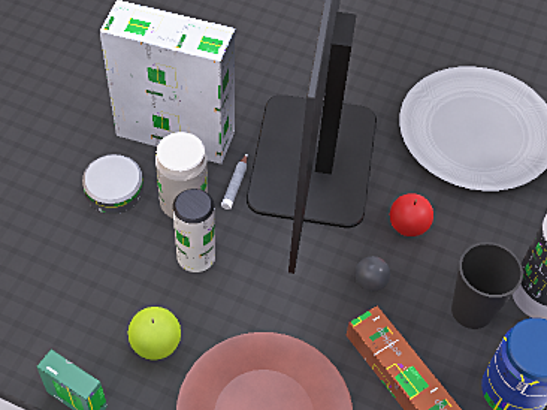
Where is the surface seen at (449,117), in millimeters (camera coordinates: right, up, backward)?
(267, 133, -1471)

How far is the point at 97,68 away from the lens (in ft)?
4.940

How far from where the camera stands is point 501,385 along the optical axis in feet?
3.816

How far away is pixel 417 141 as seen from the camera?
1.432m

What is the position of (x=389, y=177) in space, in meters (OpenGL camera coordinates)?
(0.169, 0.041, -1.411)

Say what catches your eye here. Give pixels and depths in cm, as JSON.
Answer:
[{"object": "box", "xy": [72, 386], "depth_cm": 112.6}, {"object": "cup", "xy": [489, 277], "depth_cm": 127.0}, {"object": "plate", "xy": [478, 127], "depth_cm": 146.2}, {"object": "can", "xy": [195, 229], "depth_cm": 121.2}]

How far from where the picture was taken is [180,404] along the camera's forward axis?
1.186m

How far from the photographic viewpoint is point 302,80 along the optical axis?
1.507 meters

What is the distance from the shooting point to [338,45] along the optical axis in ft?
3.852

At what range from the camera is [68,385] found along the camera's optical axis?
112.6 cm

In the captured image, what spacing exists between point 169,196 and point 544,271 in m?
0.498

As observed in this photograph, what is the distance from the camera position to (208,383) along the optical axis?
1.210 m
